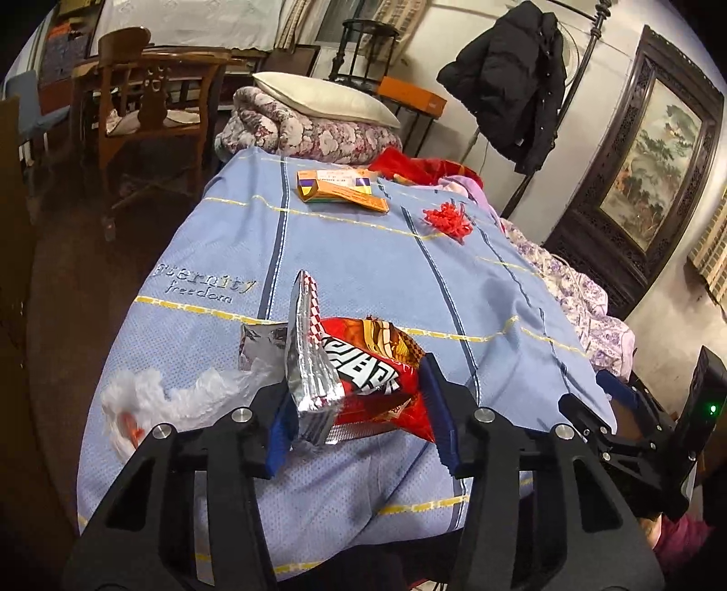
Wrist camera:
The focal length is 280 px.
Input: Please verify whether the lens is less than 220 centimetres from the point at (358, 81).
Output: yes
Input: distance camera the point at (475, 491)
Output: ~4.9 centimetres
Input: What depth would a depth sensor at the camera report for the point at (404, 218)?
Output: ~37.0 centimetres
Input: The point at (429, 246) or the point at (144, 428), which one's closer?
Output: the point at (144, 428)
